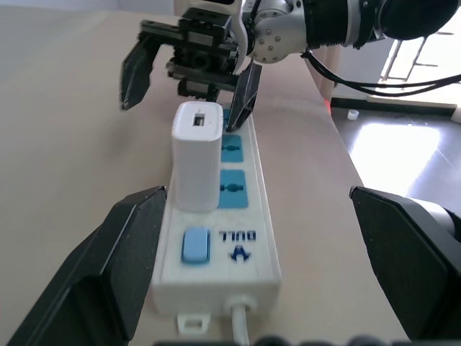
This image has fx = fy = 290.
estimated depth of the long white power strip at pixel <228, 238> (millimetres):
142
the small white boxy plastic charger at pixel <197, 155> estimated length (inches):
2.3
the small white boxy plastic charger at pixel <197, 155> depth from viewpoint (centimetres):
13.3
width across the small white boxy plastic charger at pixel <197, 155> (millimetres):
23
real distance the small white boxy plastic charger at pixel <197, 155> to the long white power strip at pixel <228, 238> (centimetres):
4.5
